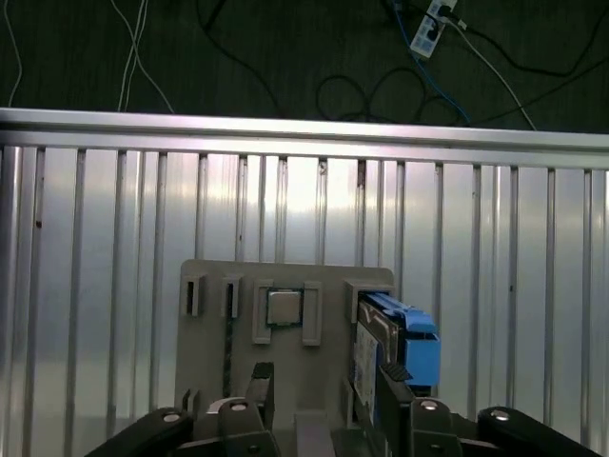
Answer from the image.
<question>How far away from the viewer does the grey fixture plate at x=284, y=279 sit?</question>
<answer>36.6 centimeters.</answer>
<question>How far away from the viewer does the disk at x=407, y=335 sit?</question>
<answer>22.2 centimeters.</answer>
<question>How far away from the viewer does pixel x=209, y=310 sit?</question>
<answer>36.2 centimeters.</answer>
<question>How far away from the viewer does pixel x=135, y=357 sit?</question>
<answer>37.0 centimeters.</answer>
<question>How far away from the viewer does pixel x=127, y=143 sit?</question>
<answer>37.3 centimeters.</answer>
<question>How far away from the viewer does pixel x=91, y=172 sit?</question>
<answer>37.3 centimeters.</answer>
